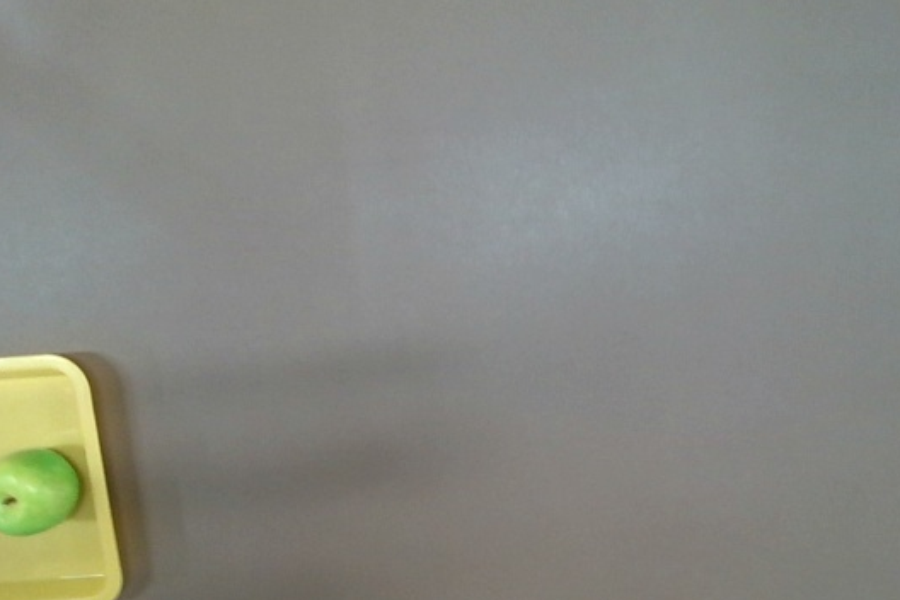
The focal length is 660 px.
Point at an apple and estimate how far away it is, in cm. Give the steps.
Position in the image: (28, 490)
Edges: (10, 456), (47, 529)
Size in pixels = √((47 − 10)² + (529 − 456)²) = 82 px
Physical size ≈ 7.6 cm
Distance = focal length × physical size / size in pixels = 660 × 7.6 / 82 = 61.2 cm
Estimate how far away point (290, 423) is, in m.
0.660
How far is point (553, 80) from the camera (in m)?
0.601
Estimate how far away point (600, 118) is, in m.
0.606
